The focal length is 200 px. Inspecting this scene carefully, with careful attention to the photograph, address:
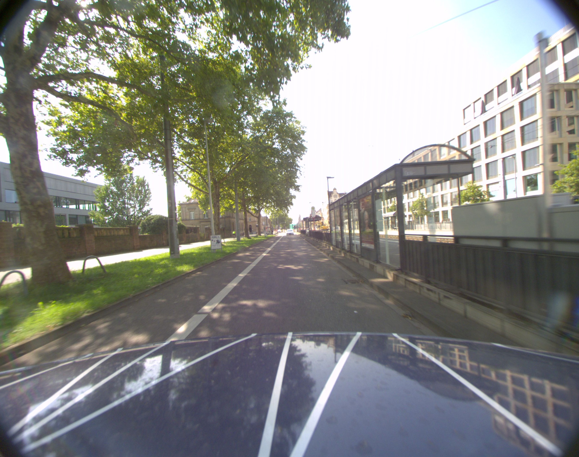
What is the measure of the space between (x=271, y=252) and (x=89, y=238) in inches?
565

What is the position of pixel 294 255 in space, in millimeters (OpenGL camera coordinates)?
(246, -1480, -11988)

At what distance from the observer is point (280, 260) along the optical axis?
10.5 metres

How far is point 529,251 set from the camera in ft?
7.14

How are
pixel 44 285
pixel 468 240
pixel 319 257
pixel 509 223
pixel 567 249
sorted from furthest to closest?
pixel 319 257 → pixel 44 285 → pixel 468 240 → pixel 509 223 → pixel 567 249

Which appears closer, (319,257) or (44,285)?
(44,285)

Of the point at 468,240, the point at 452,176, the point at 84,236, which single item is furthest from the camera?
the point at 84,236

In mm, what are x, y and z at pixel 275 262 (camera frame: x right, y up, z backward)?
(-749, -1563, -9878)

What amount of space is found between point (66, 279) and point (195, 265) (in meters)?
3.91

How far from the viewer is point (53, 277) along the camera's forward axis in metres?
5.56

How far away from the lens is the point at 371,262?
21.3 ft

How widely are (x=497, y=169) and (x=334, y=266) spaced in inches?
1724

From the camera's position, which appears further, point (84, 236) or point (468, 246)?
point (84, 236)

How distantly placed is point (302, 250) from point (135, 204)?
3557 centimetres

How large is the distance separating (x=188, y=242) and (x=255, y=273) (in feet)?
88.9

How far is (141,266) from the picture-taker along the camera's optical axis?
32.7 feet

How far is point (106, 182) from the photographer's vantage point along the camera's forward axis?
3428cm

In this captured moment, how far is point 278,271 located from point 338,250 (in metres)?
4.42

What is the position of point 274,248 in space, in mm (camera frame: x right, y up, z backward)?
(-1381, -1494, -17331)

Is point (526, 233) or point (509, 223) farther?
point (509, 223)

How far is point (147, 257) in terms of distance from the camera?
579 inches

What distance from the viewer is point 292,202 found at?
43.4 m

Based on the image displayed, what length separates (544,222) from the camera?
2.05 m
